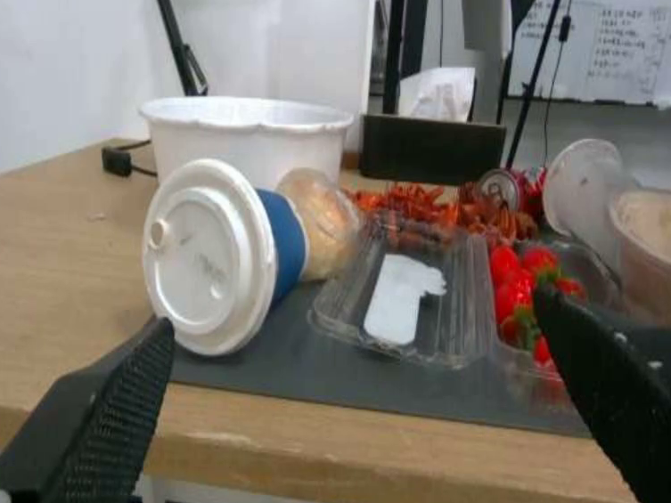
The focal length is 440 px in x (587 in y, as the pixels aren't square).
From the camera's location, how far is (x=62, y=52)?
0.791m

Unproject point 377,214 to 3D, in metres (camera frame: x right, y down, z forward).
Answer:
(0.040, -0.025, 0.423)

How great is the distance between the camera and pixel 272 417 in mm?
220

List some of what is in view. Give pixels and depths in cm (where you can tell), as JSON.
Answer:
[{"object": "clear plastic tray", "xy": [404, 301]}, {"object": "white lid", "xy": [212, 255], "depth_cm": 23.7}]

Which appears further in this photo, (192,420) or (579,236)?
(579,236)

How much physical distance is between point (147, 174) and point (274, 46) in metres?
0.295

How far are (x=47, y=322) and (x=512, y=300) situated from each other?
31.6 cm

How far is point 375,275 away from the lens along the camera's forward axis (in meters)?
0.347

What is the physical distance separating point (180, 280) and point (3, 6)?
0.822m

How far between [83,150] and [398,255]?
58.4 centimetres

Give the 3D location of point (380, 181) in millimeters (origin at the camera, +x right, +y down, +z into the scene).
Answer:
(73, -84, 712)

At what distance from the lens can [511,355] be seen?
0.229 meters

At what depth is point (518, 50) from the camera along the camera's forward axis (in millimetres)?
2400

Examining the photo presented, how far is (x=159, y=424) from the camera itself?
20.8cm

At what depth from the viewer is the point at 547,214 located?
517 mm

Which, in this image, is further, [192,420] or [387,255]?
[387,255]

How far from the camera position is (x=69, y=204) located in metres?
0.481

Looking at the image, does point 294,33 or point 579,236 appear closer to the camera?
point 579,236
